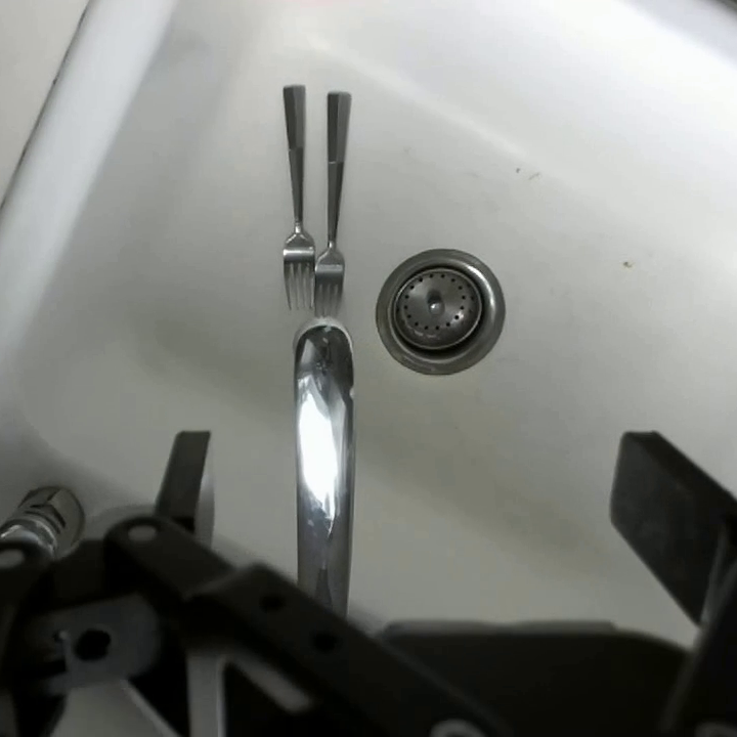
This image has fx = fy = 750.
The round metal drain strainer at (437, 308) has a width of 7.7cm.
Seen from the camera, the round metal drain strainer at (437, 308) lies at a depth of 67.7cm.
